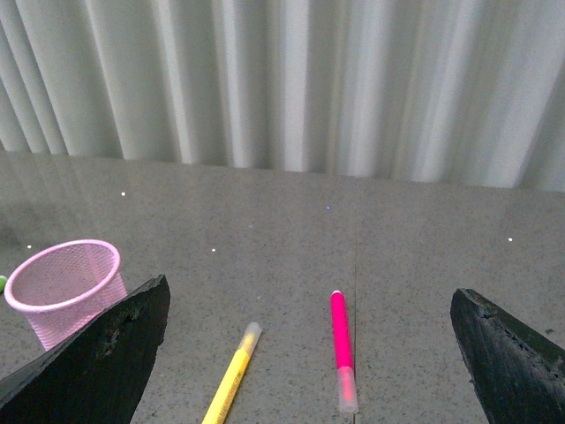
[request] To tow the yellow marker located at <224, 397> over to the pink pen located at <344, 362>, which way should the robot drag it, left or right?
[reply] Right.
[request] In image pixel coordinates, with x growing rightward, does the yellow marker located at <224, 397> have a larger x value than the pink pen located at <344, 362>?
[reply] No.
